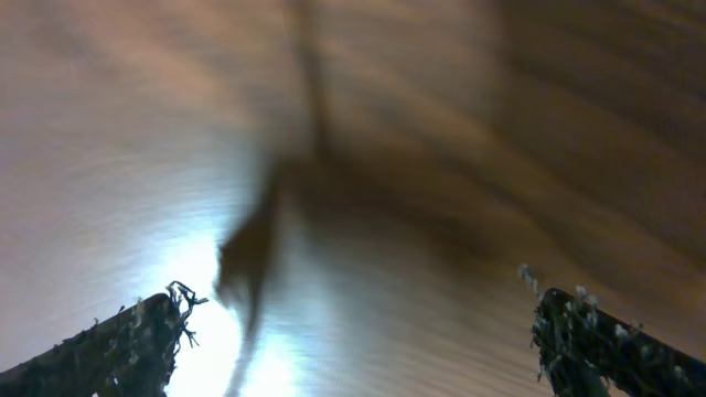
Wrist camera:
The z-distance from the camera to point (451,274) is 0.11 m.
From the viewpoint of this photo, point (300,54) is 0.11 m away.
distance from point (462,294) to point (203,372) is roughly 0.09 m
